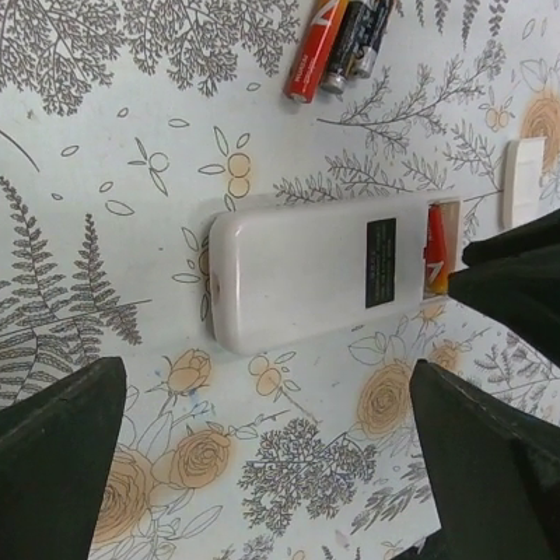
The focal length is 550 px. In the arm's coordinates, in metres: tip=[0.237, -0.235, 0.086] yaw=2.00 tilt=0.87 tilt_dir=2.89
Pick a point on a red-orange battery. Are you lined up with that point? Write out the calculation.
Red-orange battery: at (310, 63)
Where the gripper would land if lowered vertically: (162, 321)
Gap right in the image ≈ 0.055 m
Gap up in the image ≈ 0.092 m
Image right, in the arm's axes = (cos(yaw), sin(yaw)) = (cos(2.00), sin(2.00)) = (-0.416, 0.909)
Image up, in the arm's axes = (-sin(yaw), cos(yaw)) = (-0.909, -0.416)
Move = gap right × image right + gap up × image up = 0.055 × (-0.416, 0.909) + 0.092 × (-0.909, -0.416) = (-0.107, 0.012) m
Goal = tip + move = (0.237, -0.235) + (-0.107, 0.012) = (0.130, -0.223) m
Distance to move = √((-0.107)² + 0.012²) = 0.108 m
Lined up (within 0.02 m)? 0.108 ≥ 0.02, so no
